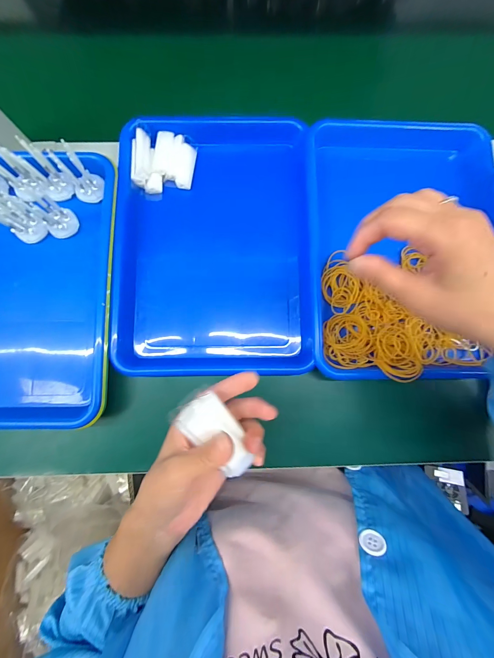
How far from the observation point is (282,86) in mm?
691

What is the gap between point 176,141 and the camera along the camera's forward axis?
1.163 feet

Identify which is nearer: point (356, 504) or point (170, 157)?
point (356, 504)

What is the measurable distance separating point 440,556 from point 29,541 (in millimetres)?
869

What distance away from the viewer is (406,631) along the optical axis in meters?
0.168

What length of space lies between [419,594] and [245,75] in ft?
3.191

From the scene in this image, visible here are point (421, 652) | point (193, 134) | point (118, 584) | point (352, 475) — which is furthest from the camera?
point (193, 134)

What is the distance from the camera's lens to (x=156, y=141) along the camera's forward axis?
353mm

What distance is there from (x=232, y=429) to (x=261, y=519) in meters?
0.111

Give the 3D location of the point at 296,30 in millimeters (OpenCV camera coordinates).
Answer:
(107, -639, 574)

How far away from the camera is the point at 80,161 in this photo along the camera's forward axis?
0.315 m

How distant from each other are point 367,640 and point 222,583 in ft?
0.343

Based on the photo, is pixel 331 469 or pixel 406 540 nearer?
pixel 406 540

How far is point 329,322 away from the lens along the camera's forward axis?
0.334m

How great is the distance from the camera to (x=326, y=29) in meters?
0.572

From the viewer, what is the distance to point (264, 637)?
0.179 metres

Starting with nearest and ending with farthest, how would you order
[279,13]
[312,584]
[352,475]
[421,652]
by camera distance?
[421,652] → [312,584] → [352,475] → [279,13]

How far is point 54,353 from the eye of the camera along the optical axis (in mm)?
322

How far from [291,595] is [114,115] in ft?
3.218

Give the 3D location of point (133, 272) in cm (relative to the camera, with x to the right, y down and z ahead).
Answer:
(-14.5, -7.2, 34.3)

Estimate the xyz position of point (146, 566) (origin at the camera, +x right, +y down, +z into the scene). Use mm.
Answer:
(-90, 213, 240)

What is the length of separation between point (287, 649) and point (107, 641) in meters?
0.172

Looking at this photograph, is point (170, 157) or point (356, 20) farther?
point (356, 20)
